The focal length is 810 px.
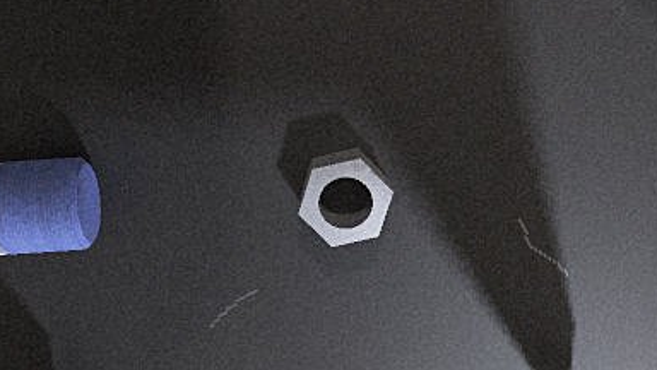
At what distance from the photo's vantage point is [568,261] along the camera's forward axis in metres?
0.135

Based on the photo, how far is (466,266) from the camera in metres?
0.135

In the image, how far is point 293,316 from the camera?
0.137 m

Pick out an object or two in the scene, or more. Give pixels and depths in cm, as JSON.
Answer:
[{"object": "nut", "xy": [353, 221], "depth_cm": 12.7}]

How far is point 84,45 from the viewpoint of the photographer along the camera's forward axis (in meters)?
0.123

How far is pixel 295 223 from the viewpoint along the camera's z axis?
132 mm

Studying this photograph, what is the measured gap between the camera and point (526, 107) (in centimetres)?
12.7

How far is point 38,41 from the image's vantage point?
122 millimetres

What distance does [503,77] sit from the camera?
0.126 meters
